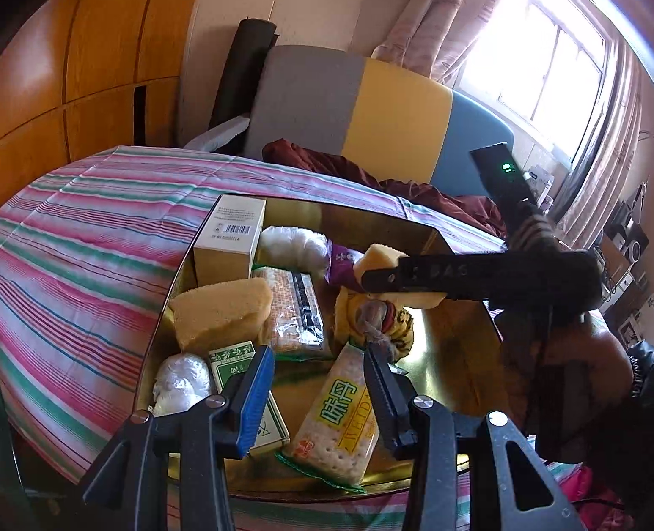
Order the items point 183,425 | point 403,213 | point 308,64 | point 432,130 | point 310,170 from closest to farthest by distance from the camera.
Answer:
point 183,425, point 403,213, point 310,170, point 308,64, point 432,130

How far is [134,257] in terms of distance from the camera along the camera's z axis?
23.4 centimetres

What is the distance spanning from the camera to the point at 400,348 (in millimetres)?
193

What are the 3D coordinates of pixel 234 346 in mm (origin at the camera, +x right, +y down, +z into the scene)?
(-60, 52, 155)

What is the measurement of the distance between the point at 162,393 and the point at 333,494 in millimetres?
120

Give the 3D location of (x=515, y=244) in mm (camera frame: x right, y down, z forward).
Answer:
(106, -14, 117)

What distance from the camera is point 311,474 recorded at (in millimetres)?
115

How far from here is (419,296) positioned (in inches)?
6.37

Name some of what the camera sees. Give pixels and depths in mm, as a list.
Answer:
- cracker pack (339,422): 138 mm
- white box (233,240): 209 mm

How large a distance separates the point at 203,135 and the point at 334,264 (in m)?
0.640

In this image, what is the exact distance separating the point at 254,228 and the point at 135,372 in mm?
162

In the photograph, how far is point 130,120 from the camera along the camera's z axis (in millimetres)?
695

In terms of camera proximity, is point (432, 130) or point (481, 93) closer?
point (432, 130)

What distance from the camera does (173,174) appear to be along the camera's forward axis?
0.385 meters

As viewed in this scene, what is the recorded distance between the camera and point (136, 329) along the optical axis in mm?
176

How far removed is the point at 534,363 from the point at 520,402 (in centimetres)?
2.8

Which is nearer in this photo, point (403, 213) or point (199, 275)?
point (199, 275)

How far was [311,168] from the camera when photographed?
1.839ft
